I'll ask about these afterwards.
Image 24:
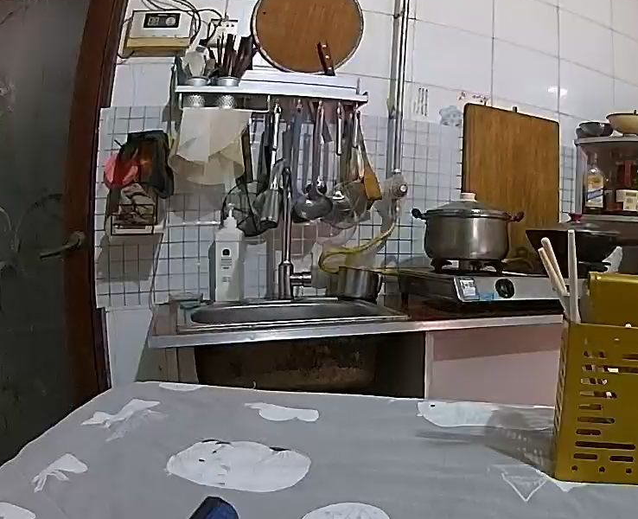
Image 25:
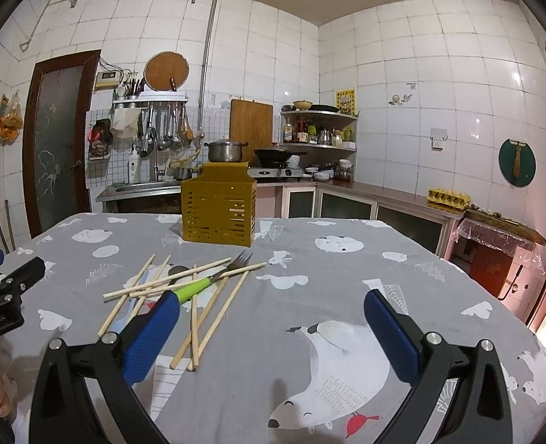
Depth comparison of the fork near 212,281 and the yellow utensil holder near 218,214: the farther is the yellow utensil holder.
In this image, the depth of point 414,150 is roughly 1.5 m.
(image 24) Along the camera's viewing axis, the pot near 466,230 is 1.4 m out.
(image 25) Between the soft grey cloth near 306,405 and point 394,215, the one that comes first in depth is the soft grey cloth near 306,405.
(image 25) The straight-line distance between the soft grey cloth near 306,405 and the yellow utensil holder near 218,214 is 0.4 m.
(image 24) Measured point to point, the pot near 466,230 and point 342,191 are 0.4 m apart.
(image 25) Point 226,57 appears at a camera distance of 1.6 m.
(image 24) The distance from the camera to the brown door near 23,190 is 1.5 m.
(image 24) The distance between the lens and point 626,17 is 2.0 m.
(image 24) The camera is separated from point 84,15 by 1.5 m.
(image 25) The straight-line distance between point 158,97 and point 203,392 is 1.8 m.
